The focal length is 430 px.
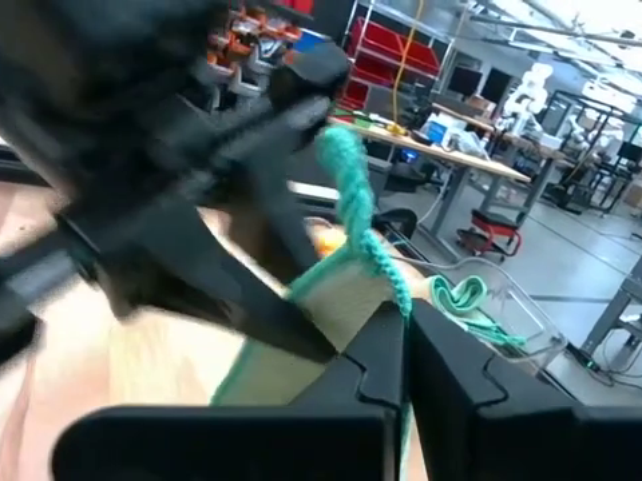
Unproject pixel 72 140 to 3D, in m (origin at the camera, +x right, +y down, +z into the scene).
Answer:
(-0.076, -0.031, 0.140)

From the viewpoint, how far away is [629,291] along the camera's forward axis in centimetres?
229.0

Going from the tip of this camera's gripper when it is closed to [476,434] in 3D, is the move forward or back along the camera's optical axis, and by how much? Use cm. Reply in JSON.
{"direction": "back", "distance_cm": 5.2}

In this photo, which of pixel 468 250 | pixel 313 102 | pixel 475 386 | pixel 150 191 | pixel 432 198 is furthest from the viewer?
pixel 432 198

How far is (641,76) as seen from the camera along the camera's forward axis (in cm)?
463.8

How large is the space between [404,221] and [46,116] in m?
0.712

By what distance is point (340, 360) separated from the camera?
73mm

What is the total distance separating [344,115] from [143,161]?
2.459 metres

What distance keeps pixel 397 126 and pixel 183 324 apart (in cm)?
249.1

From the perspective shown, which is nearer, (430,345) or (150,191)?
(430,345)

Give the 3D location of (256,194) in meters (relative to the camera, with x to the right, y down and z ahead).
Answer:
(-0.022, -0.016, 0.156)

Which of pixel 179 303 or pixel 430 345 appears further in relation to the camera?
pixel 179 303

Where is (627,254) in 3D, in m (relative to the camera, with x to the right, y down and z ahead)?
(3.384, 0.154, 4.449)

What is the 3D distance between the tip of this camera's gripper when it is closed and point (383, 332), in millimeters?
25

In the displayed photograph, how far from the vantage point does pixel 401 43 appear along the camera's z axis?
4.591 m

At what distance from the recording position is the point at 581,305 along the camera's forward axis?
10.192 feet

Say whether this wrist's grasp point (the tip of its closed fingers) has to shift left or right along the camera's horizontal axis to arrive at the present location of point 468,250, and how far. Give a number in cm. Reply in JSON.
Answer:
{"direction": "right", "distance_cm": 115.7}

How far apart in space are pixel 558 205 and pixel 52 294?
6132mm

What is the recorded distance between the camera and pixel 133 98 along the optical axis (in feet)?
0.488

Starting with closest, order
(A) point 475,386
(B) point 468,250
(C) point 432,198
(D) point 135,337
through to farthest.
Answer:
(A) point 475,386, (D) point 135,337, (B) point 468,250, (C) point 432,198

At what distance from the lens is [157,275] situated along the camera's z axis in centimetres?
15.5

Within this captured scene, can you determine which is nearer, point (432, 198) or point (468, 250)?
point (468, 250)

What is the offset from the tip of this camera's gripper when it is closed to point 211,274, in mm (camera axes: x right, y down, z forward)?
(-55, -8, 36)

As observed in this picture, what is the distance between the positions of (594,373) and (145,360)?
2674 mm

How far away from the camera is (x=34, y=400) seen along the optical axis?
303 millimetres

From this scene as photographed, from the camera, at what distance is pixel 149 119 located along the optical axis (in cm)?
15.1

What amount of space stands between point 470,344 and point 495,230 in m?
3.518
